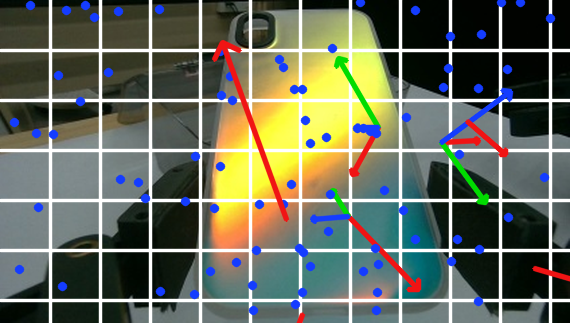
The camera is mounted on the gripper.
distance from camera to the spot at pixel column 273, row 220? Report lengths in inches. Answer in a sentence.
The image puts the spot at pixel column 273, row 220 at a depth of 3.3 in.
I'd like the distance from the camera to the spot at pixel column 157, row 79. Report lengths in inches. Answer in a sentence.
The distance from the camera to the spot at pixel column 157, row 79 comes out to 11.4 in.
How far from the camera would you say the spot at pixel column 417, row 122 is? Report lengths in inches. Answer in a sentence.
The distance from the camera to the spot at pixel column 417, row 122 comes out to 17.5 in.
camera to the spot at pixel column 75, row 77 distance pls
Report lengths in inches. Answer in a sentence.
The spot at pixel column 75, row 77 lies at roughly 46.2 in from the camera.
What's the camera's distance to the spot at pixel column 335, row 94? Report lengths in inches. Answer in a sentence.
The distance from the camera to the spot at pixel column 335, row 94 is 4.8 in.
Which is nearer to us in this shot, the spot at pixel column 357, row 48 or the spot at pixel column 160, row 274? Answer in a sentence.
Of the spot at pixel column 357, row 48 and the spot at pixel column 160, row 274, the lower depth value goes to the spot at pixel column 160, row 274.
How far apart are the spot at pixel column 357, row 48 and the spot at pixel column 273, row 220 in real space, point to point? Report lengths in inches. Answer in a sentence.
The vector from the spot at pixel column 357, row 48 to the spot at pixel column 273, row 220 has a length of 4.3 in.
